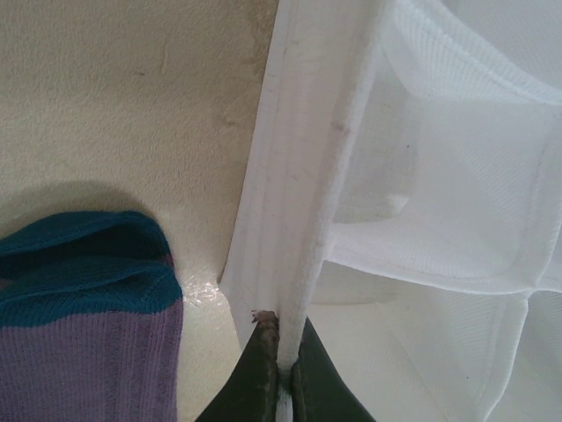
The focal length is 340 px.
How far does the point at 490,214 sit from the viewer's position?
21.3cm

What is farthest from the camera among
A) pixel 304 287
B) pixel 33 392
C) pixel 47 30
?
pixel 33 392

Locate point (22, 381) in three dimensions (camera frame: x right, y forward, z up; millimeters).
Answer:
(-105, 139, -71)

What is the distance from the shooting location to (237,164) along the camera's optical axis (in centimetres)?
15.5

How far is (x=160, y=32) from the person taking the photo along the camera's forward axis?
12.7 centimetres

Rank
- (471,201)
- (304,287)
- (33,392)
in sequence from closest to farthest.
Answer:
(304,287) < (33,392) < (471,201)

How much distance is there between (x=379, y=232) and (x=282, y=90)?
0.097 m

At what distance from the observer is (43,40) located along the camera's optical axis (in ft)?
0.382

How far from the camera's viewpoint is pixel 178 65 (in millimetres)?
133

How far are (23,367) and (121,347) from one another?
3.6cm

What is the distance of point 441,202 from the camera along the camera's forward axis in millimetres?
200

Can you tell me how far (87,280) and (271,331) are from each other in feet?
0.269

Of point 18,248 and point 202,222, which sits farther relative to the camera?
point 202,222

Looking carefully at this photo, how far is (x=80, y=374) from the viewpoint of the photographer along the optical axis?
0.150 meters

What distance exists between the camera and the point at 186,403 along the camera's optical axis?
19.1 centimetres

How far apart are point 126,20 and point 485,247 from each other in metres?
0.228

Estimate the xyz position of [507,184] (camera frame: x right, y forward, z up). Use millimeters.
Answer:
(143, 211, 15)

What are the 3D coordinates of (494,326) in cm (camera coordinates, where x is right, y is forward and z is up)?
(14.4, 22.5, -7.8)

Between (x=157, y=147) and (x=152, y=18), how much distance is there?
4.8cm

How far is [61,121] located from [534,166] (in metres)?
0.258

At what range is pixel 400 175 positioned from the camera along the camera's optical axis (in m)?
0.188

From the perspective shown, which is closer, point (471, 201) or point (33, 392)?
point (33, 392)
